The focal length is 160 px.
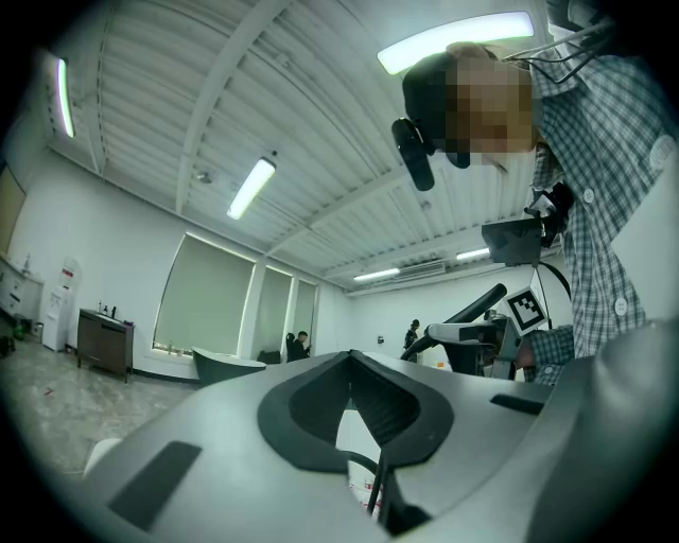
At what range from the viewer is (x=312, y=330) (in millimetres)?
4132

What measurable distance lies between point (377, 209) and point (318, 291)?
9.688 ft

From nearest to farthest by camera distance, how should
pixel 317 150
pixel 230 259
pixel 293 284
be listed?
pixel 317 150
pixel 230 259
pixel 293 284

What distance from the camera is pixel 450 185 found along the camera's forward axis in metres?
1.847

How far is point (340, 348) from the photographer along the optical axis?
4594 mm

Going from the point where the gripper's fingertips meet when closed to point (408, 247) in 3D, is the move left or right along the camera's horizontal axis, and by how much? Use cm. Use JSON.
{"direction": "right", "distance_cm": 138.1}

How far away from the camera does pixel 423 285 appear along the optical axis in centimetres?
414.3

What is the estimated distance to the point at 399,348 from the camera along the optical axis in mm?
4014

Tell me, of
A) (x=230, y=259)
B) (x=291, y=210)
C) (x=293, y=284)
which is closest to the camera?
(x=291, y=210)

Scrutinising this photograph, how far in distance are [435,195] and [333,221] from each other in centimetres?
169.7

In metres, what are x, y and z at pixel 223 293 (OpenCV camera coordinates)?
(-2.518, 0.486, 2.886)

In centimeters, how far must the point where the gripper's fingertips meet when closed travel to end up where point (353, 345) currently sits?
533.2

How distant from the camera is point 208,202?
2.216 meters

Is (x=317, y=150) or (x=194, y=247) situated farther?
(x=194, y=247)

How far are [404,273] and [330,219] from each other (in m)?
2.569

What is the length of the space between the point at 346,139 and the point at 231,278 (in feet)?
11.049

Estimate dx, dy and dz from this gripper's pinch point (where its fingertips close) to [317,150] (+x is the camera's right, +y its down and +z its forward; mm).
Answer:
(-310, -1484, 1515)

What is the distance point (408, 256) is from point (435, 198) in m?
1.328

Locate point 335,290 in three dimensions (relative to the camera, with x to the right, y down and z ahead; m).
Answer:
(-0.237, 0.640, 5.086)

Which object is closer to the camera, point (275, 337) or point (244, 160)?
point (244, 160)

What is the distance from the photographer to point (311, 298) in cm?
442.0

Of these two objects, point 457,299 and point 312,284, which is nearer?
point 457,299

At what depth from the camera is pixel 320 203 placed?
2.385 metres

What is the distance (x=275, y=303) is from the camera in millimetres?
3666

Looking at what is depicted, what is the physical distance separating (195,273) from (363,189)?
11.345ft

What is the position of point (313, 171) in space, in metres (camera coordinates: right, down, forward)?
(-0.390, -1.303, 1.887)

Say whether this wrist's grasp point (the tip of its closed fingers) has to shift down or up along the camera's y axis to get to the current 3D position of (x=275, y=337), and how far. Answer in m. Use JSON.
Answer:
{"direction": "down", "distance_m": 1.549}
